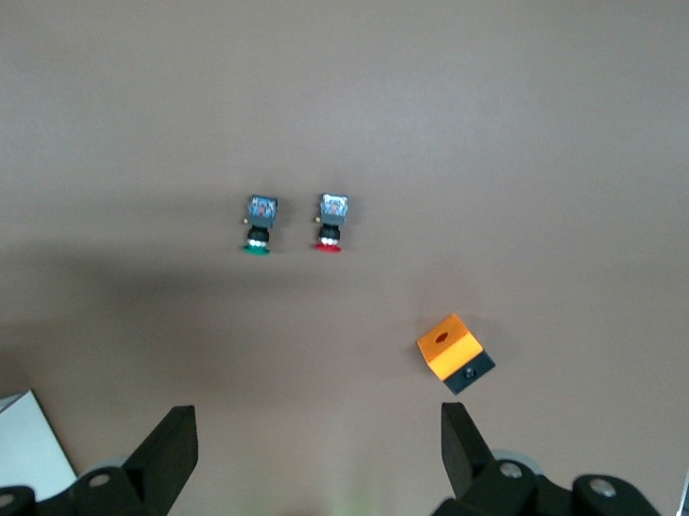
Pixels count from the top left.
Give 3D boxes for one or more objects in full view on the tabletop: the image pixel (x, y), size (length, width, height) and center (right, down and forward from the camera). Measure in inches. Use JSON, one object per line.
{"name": "small toy figurine", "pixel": [262, 211], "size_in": [3.1, 1.5, 1.1], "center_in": [-4.6, -1.8, 22.8]}
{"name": "small toy figurine", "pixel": [333, 208], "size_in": [3.1, 1.5, 1.0], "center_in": [-0.8, -1.9, 22.9]}

